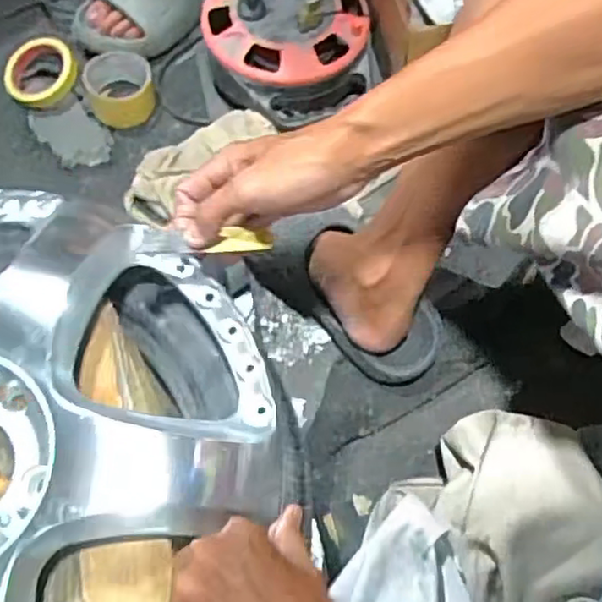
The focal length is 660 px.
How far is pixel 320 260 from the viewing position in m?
0.633

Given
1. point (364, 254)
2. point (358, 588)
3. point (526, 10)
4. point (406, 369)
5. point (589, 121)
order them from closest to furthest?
point (526, 10), point (589, 121), point (358, 588), point (364, 254), point (406, 369)

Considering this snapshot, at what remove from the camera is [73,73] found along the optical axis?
0.878 meters

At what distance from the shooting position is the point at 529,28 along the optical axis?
35.8 cm

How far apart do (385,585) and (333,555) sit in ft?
0.403

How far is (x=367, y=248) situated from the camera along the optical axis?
0.607 meters

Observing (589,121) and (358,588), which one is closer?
(589,121)

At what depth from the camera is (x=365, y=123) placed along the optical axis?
0.411m

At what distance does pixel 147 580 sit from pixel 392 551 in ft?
0.615

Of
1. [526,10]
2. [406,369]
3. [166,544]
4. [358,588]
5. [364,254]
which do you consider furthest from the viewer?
[406,369]

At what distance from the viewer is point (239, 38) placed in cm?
78.5

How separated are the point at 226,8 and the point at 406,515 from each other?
2.038ft

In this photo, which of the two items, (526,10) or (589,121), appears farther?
(589,121)

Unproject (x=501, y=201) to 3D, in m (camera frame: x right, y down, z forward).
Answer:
(0.142, -0.070, 0.471)

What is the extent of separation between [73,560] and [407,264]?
35.7cm

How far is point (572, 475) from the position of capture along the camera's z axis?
0.532 metres

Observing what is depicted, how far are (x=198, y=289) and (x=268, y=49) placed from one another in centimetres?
40.4

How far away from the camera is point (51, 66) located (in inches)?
35.44

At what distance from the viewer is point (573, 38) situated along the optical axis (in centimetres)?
35.4

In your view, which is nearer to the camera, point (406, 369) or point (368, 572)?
point (368, 572)

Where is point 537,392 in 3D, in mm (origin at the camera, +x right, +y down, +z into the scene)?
(240, 93, 679)

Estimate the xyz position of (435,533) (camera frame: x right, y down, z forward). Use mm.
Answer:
(104, 180, 517)

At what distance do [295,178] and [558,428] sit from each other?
33.3 centimetres
